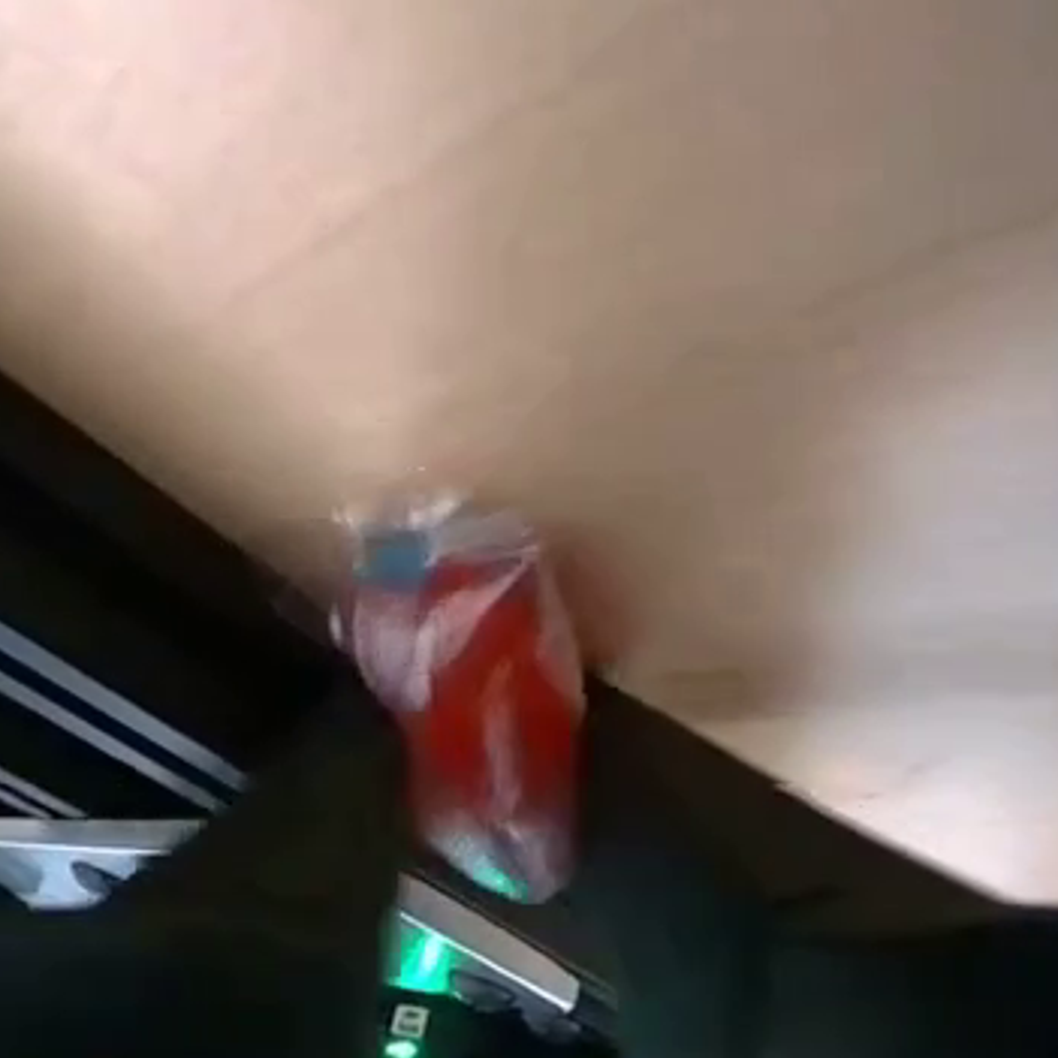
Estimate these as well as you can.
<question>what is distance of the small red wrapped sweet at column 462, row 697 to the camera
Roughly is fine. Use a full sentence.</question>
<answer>The z-distance from the camera to the small red wrapped sweet at column 462, row 697 is 3 inches.</answer>
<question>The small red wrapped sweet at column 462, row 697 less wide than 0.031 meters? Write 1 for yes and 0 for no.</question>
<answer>1</answer>
